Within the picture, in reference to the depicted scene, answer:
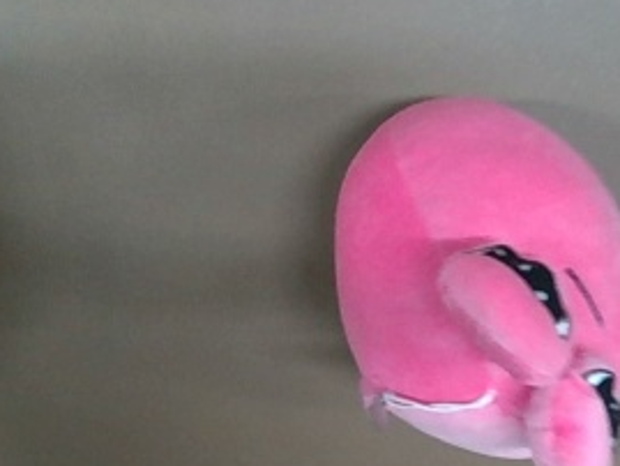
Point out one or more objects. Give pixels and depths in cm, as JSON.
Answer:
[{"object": "toy", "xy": [478, 296], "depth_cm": 32.8}]

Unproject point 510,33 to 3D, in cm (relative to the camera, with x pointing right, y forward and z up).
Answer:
(10.9, 48.5, 10.7)

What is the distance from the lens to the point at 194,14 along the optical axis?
0.51 meters

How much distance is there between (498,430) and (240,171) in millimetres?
220

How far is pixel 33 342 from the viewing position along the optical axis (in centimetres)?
57.3

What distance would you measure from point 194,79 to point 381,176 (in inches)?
5.84

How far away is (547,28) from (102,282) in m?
0.30

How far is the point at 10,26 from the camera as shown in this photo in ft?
1.72

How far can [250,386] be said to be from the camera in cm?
56.1

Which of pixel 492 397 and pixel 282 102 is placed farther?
pixel 282 102

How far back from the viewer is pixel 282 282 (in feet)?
1.77

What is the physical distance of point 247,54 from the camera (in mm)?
509

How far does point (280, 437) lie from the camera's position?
0.57 meters

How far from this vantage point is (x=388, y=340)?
40.5cm

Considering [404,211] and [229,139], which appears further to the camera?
[229,139]

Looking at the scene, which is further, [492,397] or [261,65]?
[261,65]

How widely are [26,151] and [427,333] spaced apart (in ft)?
0.91

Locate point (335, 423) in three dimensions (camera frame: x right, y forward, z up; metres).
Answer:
(0.016, 0.560, -0.121)
